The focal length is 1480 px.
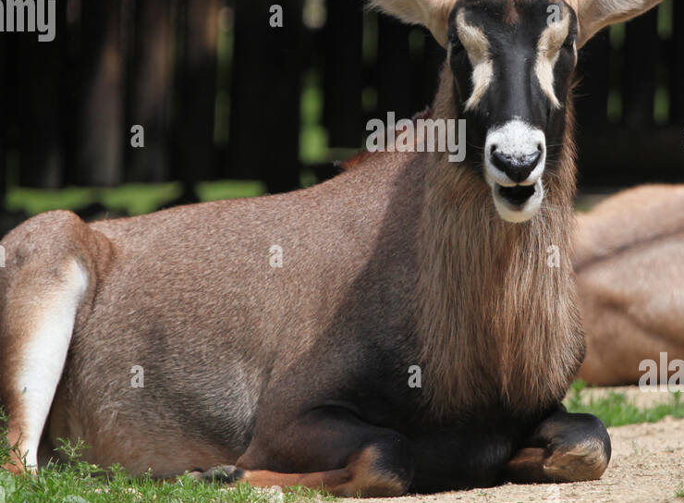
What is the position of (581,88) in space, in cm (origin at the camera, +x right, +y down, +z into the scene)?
(187, -127, 1140)

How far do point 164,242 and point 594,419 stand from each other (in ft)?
7.21

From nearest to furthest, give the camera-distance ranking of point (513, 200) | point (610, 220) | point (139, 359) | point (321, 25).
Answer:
point (513, 200) < point (139, 359) < point (610, 220) < point (321, 25)

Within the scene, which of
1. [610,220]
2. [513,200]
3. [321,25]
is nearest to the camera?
[513,200]

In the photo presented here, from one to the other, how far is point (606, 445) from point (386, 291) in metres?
1.08

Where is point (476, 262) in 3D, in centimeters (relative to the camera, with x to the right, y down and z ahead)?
(53, 4, 584)

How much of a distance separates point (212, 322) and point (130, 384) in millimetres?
446

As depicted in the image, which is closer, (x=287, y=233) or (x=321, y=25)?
(x=287, y=233)

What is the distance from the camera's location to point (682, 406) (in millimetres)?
7687

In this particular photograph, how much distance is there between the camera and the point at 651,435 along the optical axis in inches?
277

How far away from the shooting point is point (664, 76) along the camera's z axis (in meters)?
12.6

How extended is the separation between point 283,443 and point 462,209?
116cm

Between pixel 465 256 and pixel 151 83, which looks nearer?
pixel 465 256

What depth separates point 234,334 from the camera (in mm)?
6439

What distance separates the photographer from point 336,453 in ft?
18.6

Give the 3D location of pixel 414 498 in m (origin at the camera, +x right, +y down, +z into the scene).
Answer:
(0.27, 0.92, 5.54)

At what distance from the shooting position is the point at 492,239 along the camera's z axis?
5.80m

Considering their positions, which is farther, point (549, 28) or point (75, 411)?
point (75, 411)

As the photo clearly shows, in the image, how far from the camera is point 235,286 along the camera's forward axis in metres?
6.57

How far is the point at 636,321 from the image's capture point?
8673mm

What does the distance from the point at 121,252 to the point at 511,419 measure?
6.94ft

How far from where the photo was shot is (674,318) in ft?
28.4

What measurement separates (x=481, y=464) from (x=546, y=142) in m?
1.31
